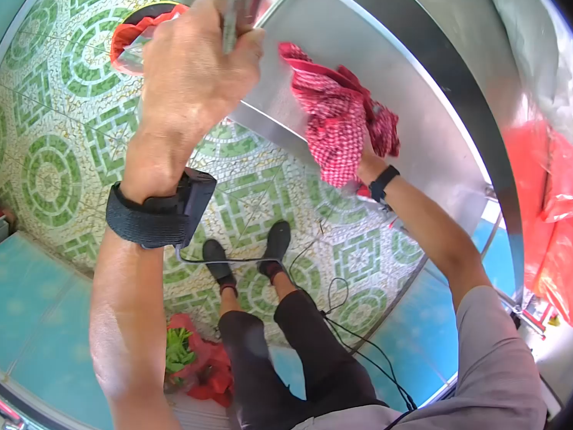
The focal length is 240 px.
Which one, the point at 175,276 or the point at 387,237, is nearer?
the point at 175,276

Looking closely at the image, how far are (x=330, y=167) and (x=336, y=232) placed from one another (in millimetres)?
698

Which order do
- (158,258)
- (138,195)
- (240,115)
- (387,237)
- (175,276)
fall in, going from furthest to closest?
1. (387,237)
2. (175,276)
3. (240,115)
4. (158,258)
5. (138,195)

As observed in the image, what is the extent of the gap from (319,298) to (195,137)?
46.48 inches

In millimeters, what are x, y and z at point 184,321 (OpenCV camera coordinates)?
(-389, 420, 794)

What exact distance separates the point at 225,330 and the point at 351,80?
0.712 meters

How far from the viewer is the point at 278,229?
38.49 inches

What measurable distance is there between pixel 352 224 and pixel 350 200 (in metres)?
0.122

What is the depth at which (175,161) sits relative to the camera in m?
0.130

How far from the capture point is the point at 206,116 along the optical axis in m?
0.130

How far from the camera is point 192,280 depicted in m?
0.935

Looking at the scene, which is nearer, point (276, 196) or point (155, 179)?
point (155, 179)

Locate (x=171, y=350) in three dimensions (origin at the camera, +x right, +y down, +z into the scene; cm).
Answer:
(-45.2, 55.7, 75.3)

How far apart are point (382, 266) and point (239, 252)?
32.62 inches

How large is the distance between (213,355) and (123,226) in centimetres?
108.9

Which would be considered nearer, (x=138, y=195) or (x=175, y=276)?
(x=138, y=195)

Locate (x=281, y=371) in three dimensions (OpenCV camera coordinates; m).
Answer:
(-0.002, 0.759, 0.965)

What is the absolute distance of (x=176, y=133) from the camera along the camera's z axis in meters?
0.125

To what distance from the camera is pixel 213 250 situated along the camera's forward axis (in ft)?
3.016

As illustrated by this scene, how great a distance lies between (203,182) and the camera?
183 millimetres

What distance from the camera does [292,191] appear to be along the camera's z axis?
949 millimetres

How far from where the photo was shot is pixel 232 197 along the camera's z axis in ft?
2.908

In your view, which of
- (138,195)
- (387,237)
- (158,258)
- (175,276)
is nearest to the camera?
(138,195)
